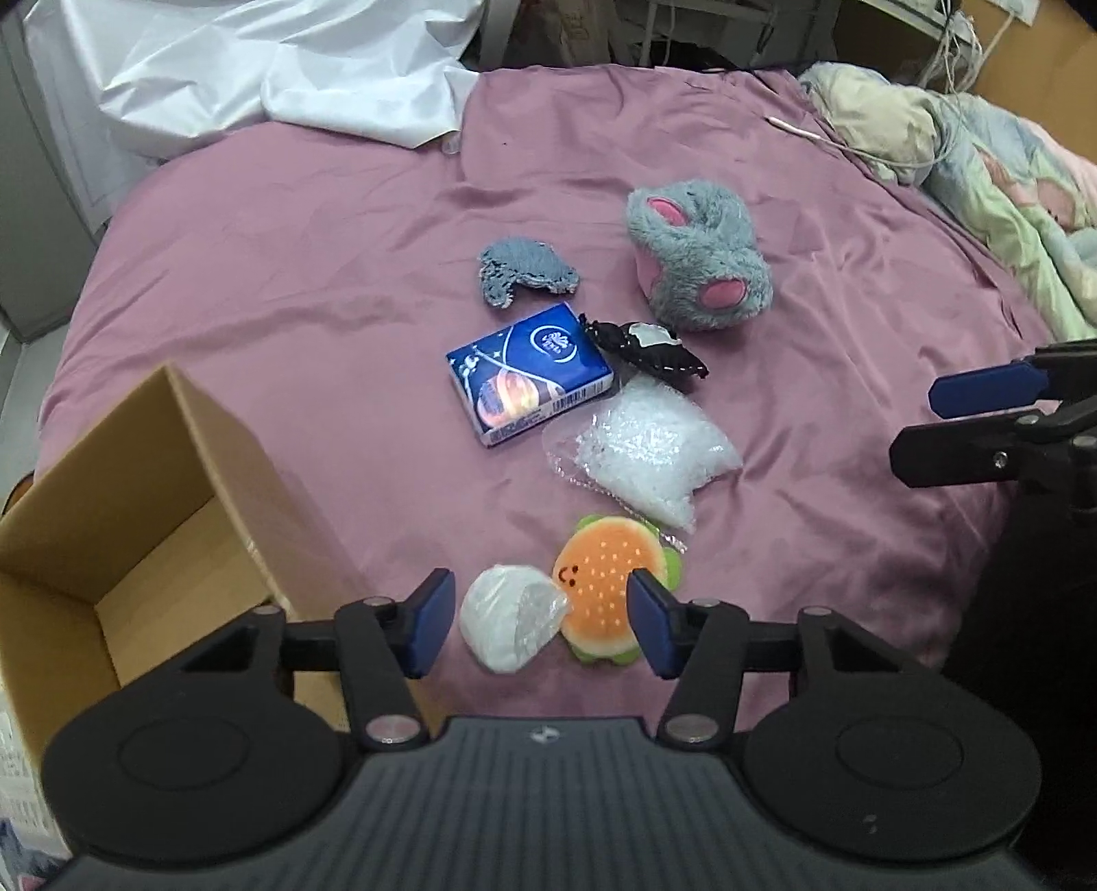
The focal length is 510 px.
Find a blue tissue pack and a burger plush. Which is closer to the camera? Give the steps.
Blue tissue pack: pixel (539, 366), depth ≈ 24.7 cm
Burger plush: pixel (596, 561), depth ≈ 20.4 cm
Comparison: 20.4 < 24.7
Closer to the camera: burger plush
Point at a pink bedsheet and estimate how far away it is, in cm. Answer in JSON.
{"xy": [302, 270], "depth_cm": 30.5}
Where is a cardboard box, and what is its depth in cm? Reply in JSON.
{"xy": [165, 524], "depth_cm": 20.7}
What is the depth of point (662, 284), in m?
0.257
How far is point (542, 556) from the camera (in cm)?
22.8
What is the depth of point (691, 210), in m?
0.258
